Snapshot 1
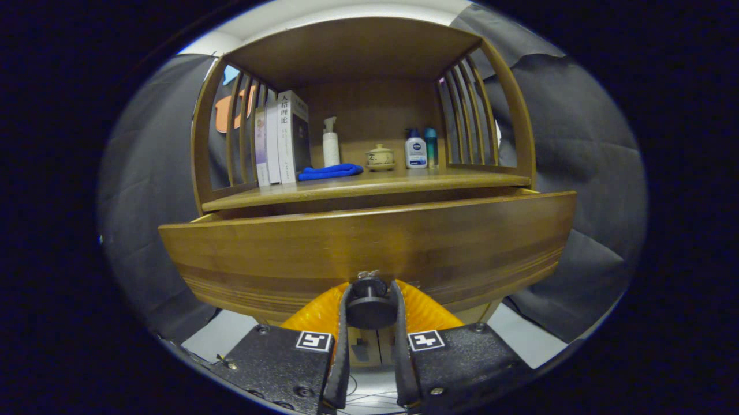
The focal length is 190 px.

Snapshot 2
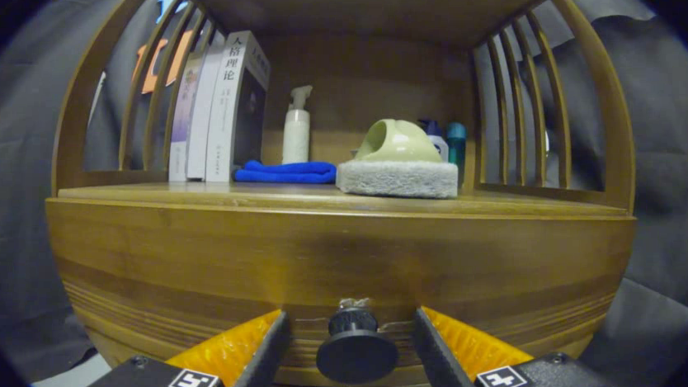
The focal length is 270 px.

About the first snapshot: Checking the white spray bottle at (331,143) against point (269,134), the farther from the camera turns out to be the white spray bottle at (331,143).
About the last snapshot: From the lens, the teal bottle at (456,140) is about 0.53 m away.
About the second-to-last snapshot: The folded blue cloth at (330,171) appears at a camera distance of 0.40 m.
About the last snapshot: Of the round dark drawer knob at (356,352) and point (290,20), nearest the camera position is the round dark drawer knob at (356,352).
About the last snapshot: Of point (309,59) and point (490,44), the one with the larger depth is point (309,59).
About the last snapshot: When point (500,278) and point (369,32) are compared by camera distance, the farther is point (369,32).
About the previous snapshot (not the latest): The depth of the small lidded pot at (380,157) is 0.46 m.
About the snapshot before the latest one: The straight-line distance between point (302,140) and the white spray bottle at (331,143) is 0.08 m.
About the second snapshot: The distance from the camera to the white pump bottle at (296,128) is 0.53 m.
